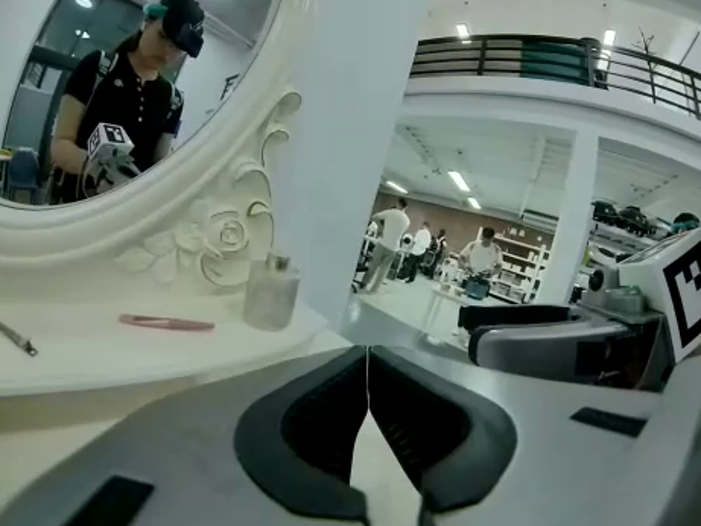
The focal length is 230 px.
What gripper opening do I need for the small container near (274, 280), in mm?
Around 63 millimetres, I'd say.
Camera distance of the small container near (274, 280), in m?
Depth: 0.27 metres.
